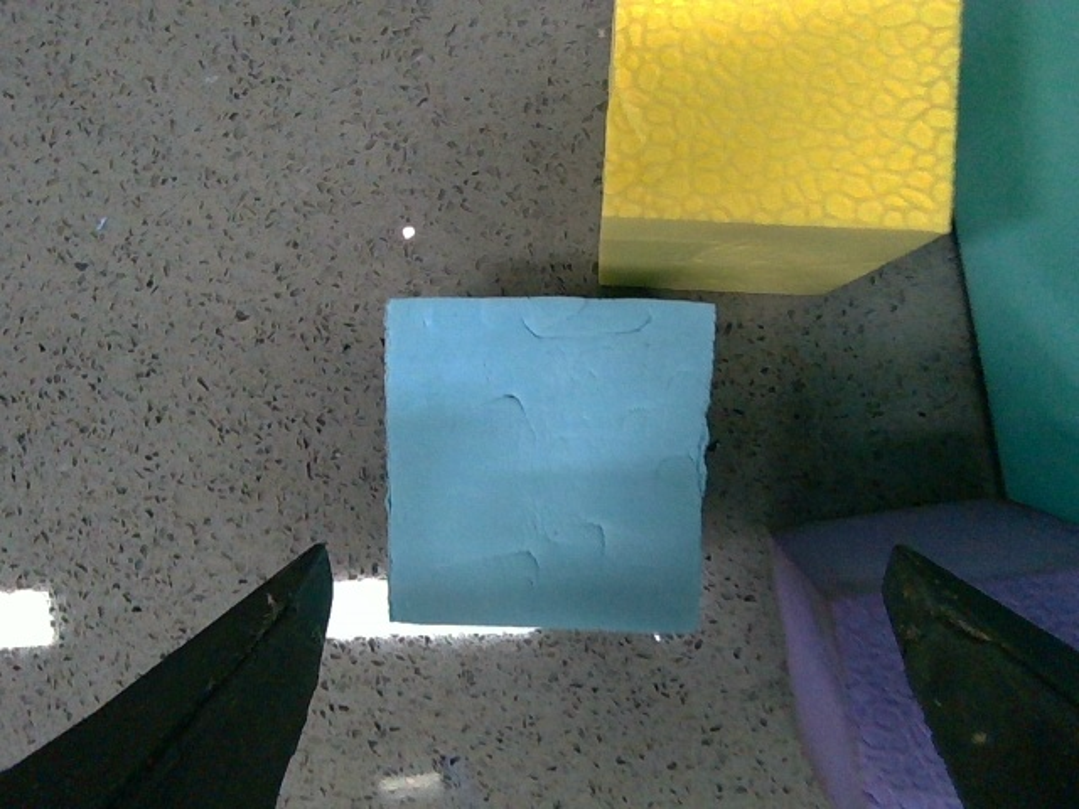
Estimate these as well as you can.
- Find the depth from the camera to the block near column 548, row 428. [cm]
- about 11.5 centimeters
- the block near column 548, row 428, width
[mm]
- about 54 millimeters
